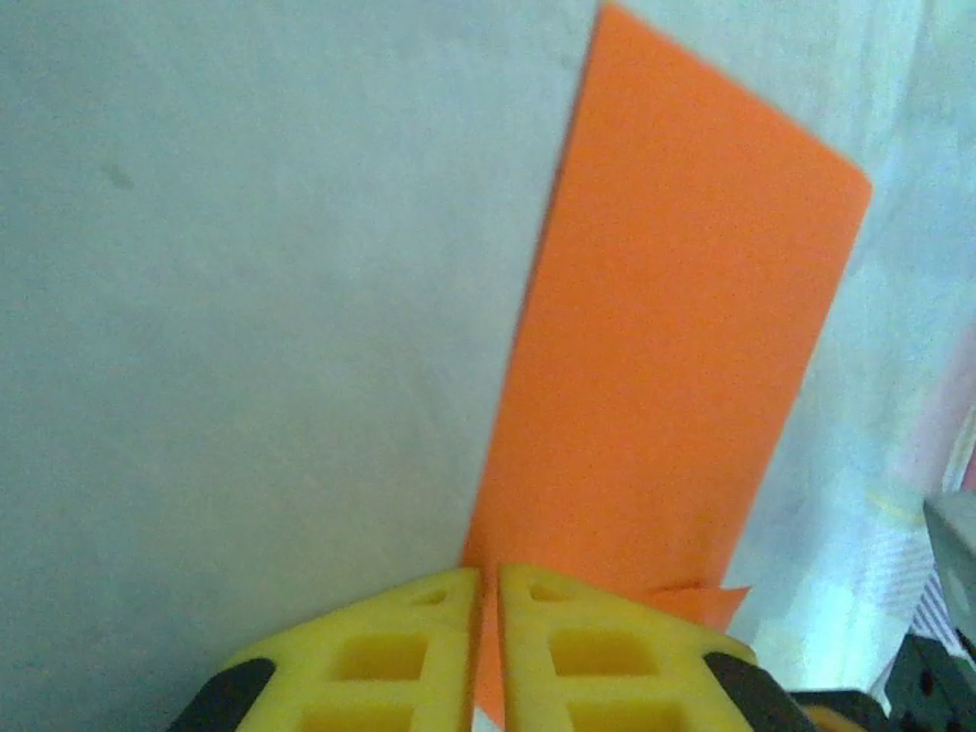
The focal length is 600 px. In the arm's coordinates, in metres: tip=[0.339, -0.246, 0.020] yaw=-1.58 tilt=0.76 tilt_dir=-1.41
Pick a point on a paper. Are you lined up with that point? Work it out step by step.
Paper: pixel (671, 349)
Spot straight below the gripper: (475, 588)
Error right in the image ≈ 0.048 m
Error up in the image ≈ 0.029 m
Image right, in the arm's axes = (cos(yaw), sin(yaw)) = (cos(-1.58), sin(-1.58)) = (-0.009, -1.000)
Image up, in the arm's axes = (-sin(yaw), cos(yaw)) = (1.000, -0.009)
Move = error right × image right + error up × image up = 0.048 × (-0.009, -1.000) + 0.029 × (1.000, -0.009) = (0.029, -0.048) m
Goal = tip + move = (0.339, -0.246) + (0.029, -0.048) = (0.368, -0.294) m
Distance to move = √(0.029² + (-0.048)²) = 0.056 m
Lined up (within 0.02 m)? 0.056 ≥ 0.02, so no
